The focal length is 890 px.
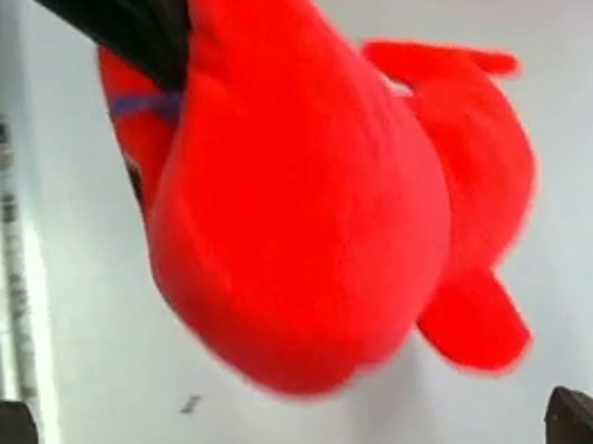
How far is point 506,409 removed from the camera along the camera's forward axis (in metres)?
0.49

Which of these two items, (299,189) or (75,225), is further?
(75,225)

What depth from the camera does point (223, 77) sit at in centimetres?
21.1

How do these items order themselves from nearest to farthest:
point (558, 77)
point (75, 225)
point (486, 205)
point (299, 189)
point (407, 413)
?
point (299, 189) → point (486, 205) → point (407, 413) → point (75, 225) → point (558, 77)

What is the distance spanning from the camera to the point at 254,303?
0.20 metres

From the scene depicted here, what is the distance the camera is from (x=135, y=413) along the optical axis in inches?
19.19

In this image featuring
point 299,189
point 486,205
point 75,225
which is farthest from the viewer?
point 75,225

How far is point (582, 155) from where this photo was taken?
549 millimetres

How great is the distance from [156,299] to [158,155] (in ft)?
0.92

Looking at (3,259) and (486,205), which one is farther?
(3,259)

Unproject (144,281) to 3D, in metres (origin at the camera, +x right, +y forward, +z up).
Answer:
(-0.088, 0.516, -0.035)

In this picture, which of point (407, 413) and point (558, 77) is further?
point (558, 77)

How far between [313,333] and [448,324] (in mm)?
82

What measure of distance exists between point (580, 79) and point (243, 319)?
42.9 centimetres

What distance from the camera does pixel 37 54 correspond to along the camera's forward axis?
1.864 ft

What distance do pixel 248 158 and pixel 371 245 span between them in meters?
0.04

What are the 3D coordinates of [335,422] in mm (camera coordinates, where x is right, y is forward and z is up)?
(22, 487, -112)

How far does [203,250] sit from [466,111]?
12.1 cm

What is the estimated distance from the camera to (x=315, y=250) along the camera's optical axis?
20.2 cm

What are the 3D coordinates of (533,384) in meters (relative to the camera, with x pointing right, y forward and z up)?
(0.135, 0.496, -0.093)

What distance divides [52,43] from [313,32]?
1.304 feet

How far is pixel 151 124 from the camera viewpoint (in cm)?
24.5

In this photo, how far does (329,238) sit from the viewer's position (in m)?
0.20
